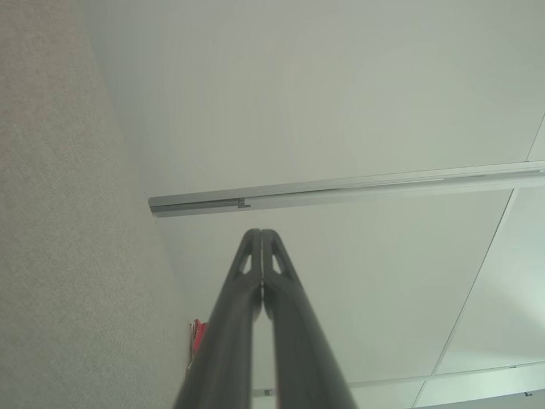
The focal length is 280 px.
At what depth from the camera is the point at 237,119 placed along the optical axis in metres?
0.635

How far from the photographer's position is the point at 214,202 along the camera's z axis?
0.749 m

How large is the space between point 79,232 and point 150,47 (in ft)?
1.506

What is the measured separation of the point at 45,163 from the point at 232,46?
465 millimetres

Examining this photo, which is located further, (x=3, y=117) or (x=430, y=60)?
(x=430, y=60)

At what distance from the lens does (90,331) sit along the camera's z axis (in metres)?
0.228

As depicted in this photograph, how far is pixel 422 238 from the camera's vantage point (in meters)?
0.872

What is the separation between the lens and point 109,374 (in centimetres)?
24.5

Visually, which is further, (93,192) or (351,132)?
(351,132)

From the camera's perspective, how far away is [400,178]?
76.0cm

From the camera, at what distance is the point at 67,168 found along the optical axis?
9.06 inches

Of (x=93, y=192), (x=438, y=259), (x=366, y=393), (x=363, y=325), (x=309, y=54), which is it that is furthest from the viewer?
(x=366, y=393)

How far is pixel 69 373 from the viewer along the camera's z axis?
196 millimetres

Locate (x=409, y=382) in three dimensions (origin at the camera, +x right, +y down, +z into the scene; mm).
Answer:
(673, 873, 1311)

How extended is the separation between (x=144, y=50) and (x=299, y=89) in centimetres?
32.4

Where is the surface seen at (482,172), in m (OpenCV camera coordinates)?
(0.586, -0.088, 0.773)

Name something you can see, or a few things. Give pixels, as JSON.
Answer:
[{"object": "garment", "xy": [197, 335]}]

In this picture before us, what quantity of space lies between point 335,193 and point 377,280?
0.385 meters
